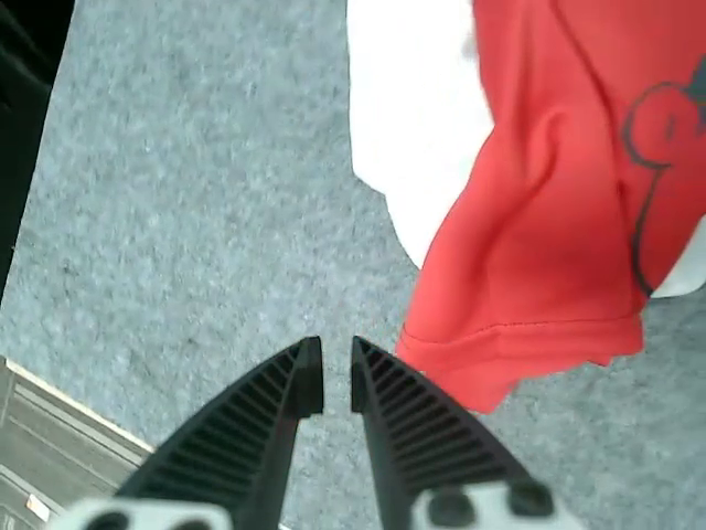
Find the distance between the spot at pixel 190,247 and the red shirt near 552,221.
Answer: They're about 21.5 cm apart.
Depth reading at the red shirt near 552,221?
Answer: The red shirt near 552,221 sits about 17.7 cm away.
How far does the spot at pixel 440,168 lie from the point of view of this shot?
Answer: I'd say 20.6 cm.
